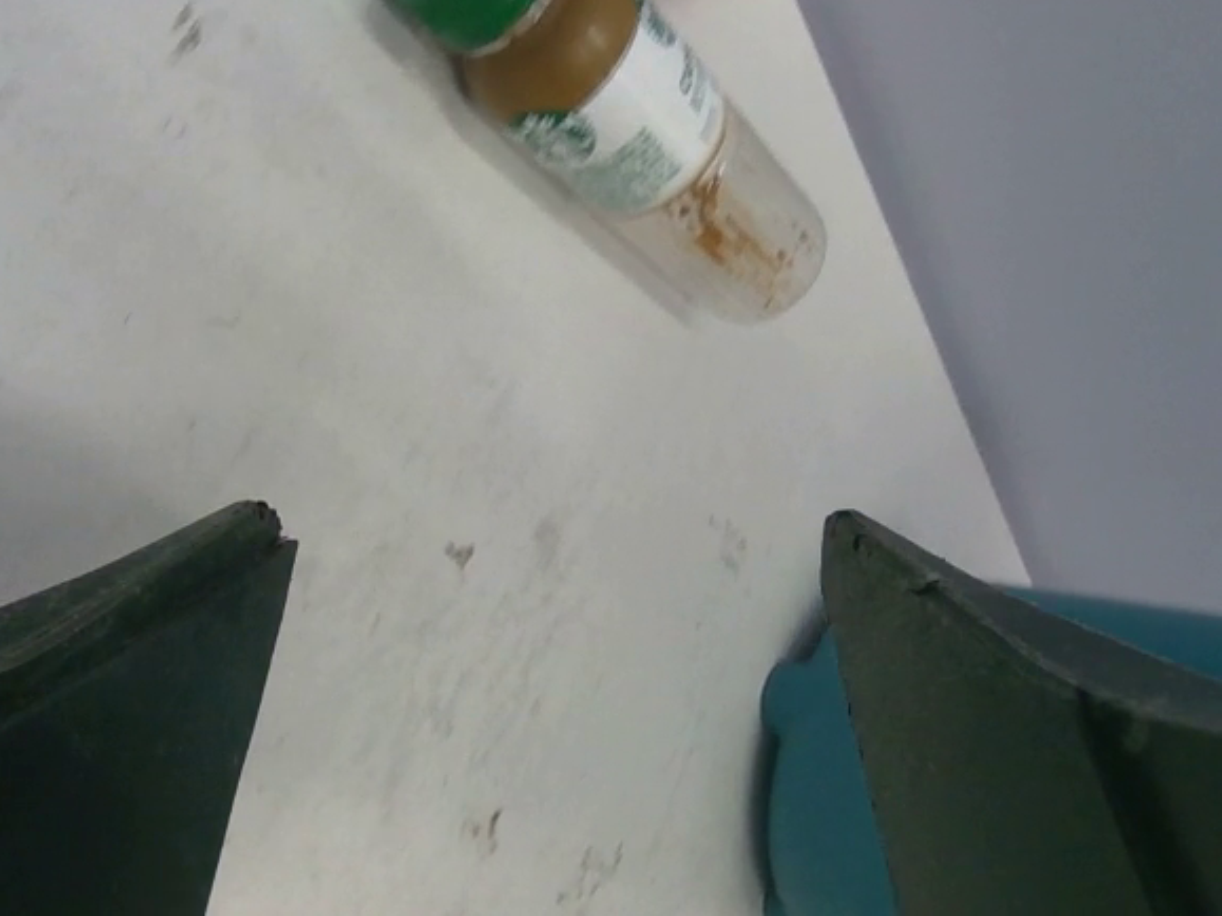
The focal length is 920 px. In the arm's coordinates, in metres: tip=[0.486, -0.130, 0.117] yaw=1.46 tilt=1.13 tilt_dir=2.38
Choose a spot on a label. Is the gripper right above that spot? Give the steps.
Label: pixel (625, 146)
Spot straight below the gripper: (218, 468)
Gap right in the image ~ 0.092 m
Gap up in the image ~ 0.082 m
Image right, in the arm's axes = (cos(yaw), sin(yaw)) = (cos(1.46), sin(1.46)) = (0.111, 0.994)
Image up, in the arm's axes = (-sin(yaw), cos(yaw)) = (-0.994, 0.111)
Move = gap right * image right + gap up * image up = 0.092 * (0.111, 0.994) + 0.082 * (-0.994, 0.111) = (-0.071, 0.101) m
New position = tip + move = (0.486, -0.130) + (-0.071, 0.101) = (0.415, -0.029) m
Distance to move = sqrt((-0.071)**2 + 0.101**2) = 0.123 m
Lined up (within 0.02 m)? 0.123 >= 0.02, so no
